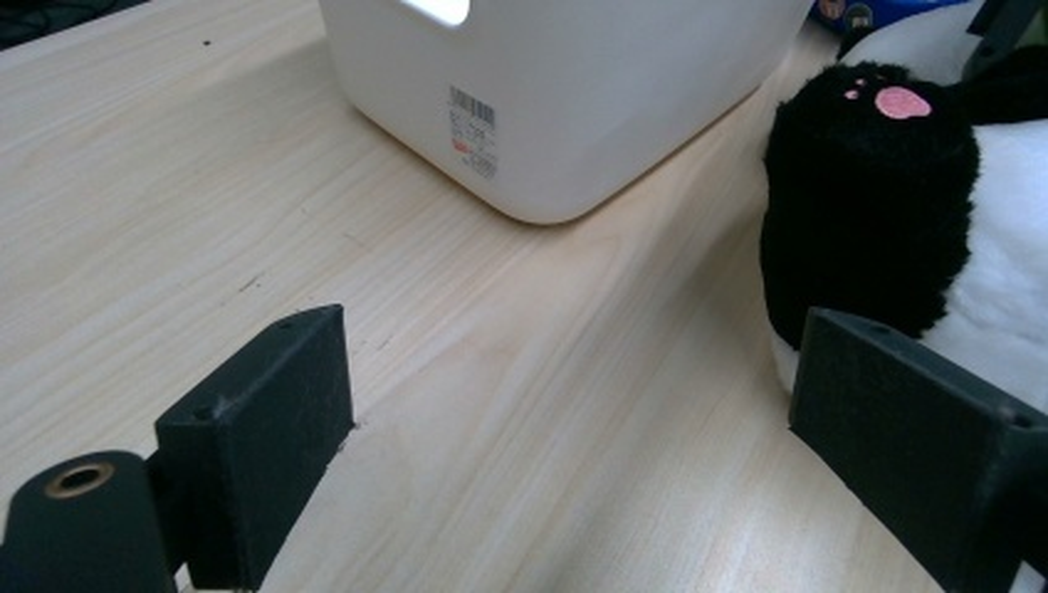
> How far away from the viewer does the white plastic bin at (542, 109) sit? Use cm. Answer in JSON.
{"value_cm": 19.3}
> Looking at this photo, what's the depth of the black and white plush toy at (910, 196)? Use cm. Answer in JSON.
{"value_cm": 12.4}
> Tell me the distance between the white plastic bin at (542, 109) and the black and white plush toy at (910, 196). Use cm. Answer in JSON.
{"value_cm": 11.7}
